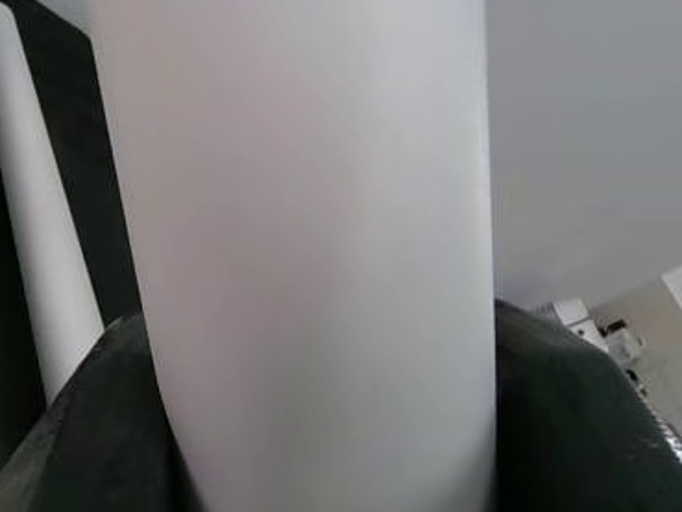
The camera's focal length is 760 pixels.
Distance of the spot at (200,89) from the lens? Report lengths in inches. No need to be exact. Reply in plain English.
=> About 2 inches.
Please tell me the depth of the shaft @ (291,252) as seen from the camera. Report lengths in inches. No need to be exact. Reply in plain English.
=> It's roughly 2 inches from the lens.
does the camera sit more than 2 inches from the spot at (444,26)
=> Yes
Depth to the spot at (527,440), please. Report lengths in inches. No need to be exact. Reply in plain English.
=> 3 inches, roughly.
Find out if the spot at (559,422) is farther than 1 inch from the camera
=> Yes
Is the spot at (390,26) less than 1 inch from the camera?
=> No
